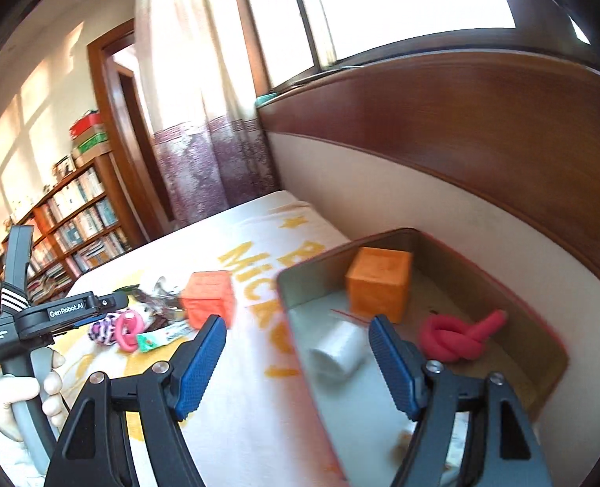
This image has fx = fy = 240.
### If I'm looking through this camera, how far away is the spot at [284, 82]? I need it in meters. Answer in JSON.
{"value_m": 0.72}

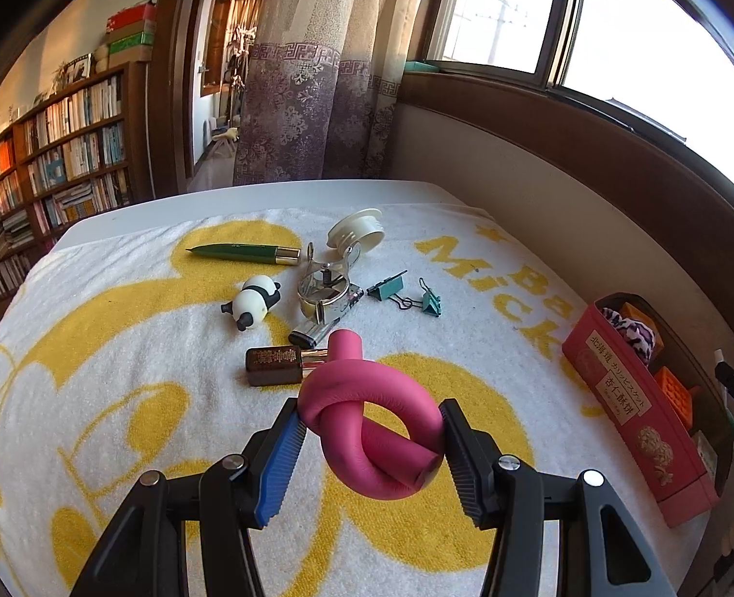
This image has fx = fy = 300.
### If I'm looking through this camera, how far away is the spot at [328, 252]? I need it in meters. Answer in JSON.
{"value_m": 0.32}

